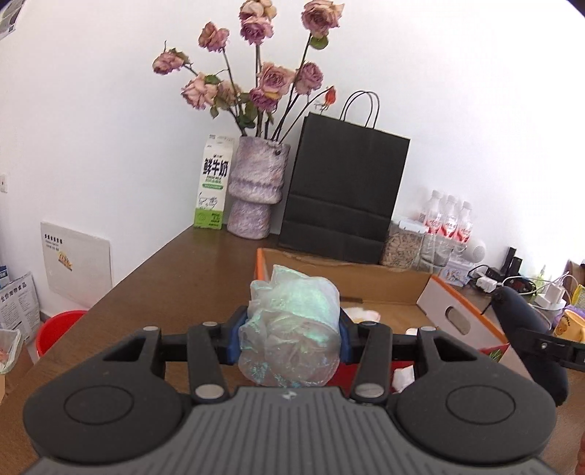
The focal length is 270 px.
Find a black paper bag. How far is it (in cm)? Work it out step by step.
Position in the image: (348, 167)
Opposite edges: (291, 179), (395, 201)
Apparent span = √((395 - 291)² + (201 - 179)²) = 106 px
Physical span ≈ 25.3 cm
Distance from the camera = focal length · physical span / apparent span = 270 · 25.3 / 106 = 64.4 cm
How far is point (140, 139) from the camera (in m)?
0.692
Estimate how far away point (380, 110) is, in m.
0.657
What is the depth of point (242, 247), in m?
0.602
